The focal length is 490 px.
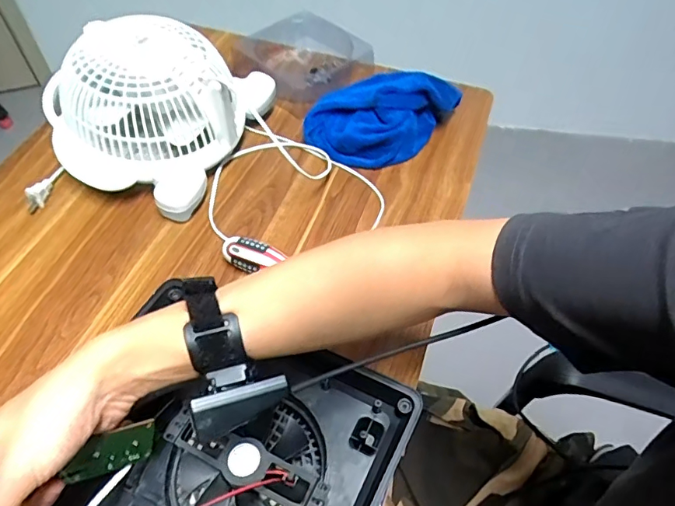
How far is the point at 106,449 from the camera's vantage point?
0.343 metres

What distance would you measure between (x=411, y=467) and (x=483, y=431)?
10.2 cm

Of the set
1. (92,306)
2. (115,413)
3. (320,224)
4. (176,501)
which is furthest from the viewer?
(320,224)

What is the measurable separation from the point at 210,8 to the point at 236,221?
2.848 feet

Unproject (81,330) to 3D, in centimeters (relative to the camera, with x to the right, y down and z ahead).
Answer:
(-27.1, 8.3, 51.7)

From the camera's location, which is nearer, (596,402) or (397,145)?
(596,402)

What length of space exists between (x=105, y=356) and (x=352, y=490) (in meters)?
0.224

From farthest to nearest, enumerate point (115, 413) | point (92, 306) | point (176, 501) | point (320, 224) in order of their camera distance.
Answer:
point (320, 224) > point (92, 306) > point (176, 501) > point (115, 413)

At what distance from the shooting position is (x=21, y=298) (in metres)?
0.537

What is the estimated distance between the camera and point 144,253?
0.583m

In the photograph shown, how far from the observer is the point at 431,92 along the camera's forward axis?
0.673m

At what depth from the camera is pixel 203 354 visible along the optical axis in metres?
0.314

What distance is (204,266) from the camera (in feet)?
1.887

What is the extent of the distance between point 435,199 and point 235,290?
38.3cm

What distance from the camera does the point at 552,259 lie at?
11.54 inches

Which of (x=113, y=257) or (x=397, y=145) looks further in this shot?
(x=397, y=145)

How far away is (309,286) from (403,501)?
0.420 metres

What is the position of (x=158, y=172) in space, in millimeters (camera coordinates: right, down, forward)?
(-219, -99, 600)

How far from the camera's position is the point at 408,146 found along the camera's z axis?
0.685 m

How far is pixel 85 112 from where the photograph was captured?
1.886 ft

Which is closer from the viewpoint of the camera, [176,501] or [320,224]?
[176,501]

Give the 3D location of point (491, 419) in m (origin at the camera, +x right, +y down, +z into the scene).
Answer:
(0.194, 0.210, 0.604)

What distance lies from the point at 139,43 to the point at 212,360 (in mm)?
451
